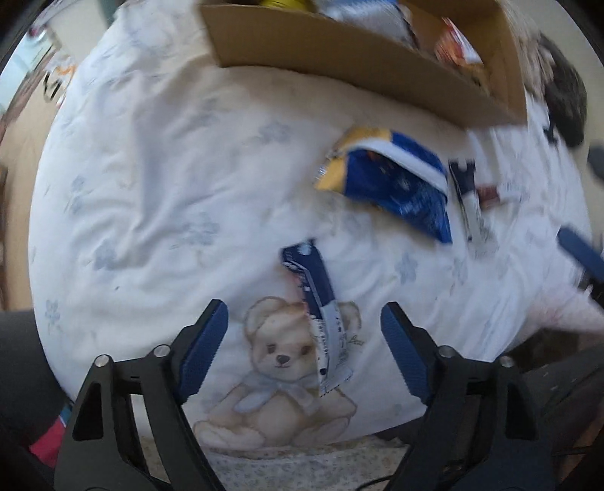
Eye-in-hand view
[request] So how far away from us is point (294, 366) in this picture? Report lengths in millimetres. A rough figure will do.
[reply] 126
[request] Need depth of point (309, 281) from the camera. Report lengths in millimetres. A rough figure will do.
[reply] 123
[request] Report the depth value at point (362, 93). Report lengths in millimetres. A rough figure will do.
[reply] 172
[request] which is nearer, point (475, 260) or point (397, 60)
[reply] point (397, 60)
